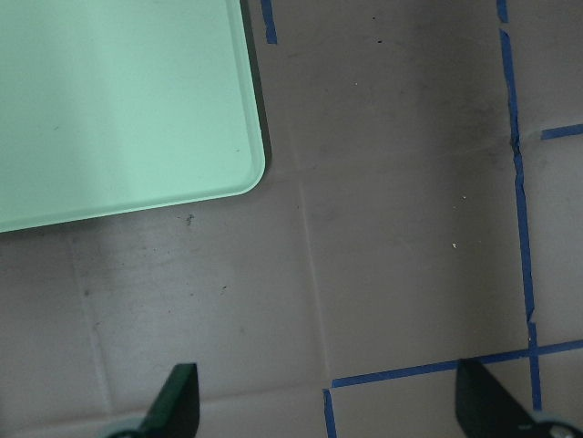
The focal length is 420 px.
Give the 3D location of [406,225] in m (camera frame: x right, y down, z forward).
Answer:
(0.122, 0.006, 0.454)

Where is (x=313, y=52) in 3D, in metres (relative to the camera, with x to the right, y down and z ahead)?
(0.021, -0.170, 0.428)

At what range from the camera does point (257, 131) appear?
0.44m

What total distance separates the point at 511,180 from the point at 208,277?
1.117 feet

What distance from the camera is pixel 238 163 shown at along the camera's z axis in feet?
1.45

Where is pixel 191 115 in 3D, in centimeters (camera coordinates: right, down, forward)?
(-10.3, -10.7, 43.3)

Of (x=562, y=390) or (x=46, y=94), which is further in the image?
(x=562, y=390)

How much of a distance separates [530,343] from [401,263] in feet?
0.58

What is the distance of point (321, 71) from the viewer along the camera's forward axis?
0.43 m

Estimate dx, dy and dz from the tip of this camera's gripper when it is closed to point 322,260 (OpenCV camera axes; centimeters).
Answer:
(1.9, -1.5, 29.6)

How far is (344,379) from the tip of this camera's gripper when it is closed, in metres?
0.34

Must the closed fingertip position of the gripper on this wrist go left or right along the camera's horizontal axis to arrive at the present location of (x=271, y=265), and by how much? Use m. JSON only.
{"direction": "left", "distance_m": 0.036}

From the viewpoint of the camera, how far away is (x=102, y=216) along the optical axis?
444mm

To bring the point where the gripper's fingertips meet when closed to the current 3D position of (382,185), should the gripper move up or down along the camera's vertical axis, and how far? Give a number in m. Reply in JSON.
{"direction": "up", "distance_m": 0.094}

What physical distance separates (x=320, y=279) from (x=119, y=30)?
32.6 centimetres

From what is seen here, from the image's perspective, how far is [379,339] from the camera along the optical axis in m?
0.47

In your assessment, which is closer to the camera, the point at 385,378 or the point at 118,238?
the point at 118,238

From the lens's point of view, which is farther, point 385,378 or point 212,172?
point 385,378

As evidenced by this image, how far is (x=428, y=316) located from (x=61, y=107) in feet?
1.46

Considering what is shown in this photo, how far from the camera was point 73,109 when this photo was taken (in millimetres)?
427

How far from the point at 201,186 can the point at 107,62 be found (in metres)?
0.15

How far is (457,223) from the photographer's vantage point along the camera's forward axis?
455 millimetres

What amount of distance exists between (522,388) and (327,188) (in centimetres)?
32.2

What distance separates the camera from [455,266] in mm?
461

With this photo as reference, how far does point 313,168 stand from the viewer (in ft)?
1.46
